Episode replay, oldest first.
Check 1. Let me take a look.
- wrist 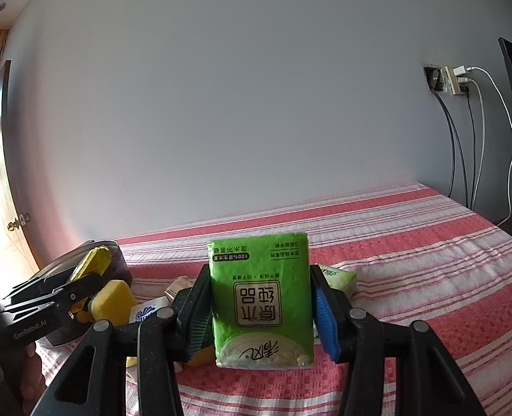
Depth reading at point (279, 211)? 0.515 m.
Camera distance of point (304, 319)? 0.089 m.
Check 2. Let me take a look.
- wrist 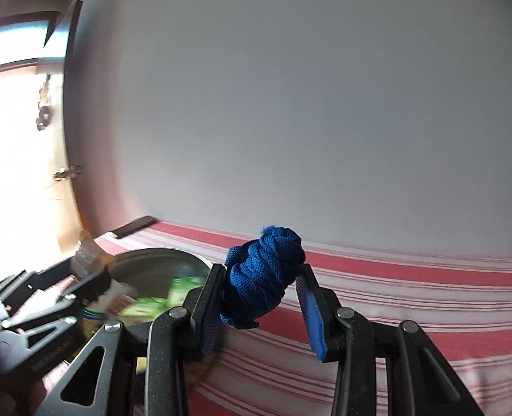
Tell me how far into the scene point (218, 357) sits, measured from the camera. 0.218 m.
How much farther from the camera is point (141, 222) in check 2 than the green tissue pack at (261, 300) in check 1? 0.544 m.
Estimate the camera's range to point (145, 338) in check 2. 0.065 m.
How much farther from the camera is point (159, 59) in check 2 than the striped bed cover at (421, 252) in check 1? 0.267 m.
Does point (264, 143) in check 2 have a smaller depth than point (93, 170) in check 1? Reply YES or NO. YES.
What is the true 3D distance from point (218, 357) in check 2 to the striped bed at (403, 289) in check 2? 0.293 m.
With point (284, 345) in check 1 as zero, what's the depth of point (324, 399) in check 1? 0.022 m.
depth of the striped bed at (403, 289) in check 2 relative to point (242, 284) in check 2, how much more 0.190 m.
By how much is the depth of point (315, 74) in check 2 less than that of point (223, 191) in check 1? 0.200 m.
